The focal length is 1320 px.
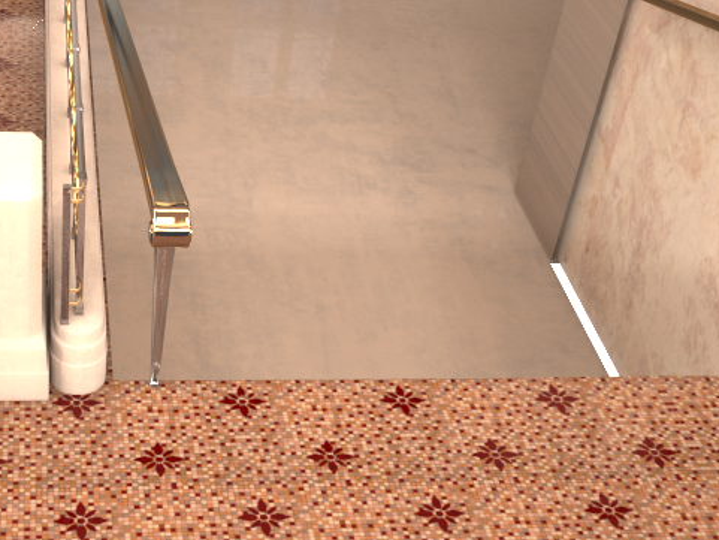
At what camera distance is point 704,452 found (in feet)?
15.3

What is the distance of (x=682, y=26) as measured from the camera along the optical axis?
9039 millimetres

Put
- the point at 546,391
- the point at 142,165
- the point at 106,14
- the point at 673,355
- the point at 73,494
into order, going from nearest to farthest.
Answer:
1. the point at 73,494
2. the point at 142,165
3. the point at 546,391
4. the point at 106,14
5. the point at 673,355

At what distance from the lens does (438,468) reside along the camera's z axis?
4388mm

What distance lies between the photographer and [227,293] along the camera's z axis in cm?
996

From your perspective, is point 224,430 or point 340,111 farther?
point 340,111

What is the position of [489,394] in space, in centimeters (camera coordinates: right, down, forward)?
(46, 44, 475)

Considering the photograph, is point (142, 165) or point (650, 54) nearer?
point (142, 165)

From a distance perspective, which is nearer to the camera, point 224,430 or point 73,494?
point 73,494

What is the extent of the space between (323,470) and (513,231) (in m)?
7.19

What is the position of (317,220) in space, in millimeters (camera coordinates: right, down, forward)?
(-353, -407, 10971)

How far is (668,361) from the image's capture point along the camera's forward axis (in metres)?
9.15

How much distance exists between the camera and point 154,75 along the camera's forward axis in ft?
41.4

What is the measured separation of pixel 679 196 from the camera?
356 inches

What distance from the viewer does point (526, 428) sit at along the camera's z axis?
4.62 m

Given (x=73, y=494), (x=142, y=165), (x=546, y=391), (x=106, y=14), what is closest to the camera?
(x=73, y=494)

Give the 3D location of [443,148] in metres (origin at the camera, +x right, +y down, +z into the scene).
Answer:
(0.75, -1.11, 12.26)

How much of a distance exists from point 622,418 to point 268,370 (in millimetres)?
4821

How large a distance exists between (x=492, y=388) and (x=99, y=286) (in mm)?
1447

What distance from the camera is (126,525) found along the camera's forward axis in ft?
13.0

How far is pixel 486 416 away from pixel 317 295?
5.55 meters

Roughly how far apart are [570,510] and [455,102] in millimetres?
9032

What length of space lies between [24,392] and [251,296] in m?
5.68
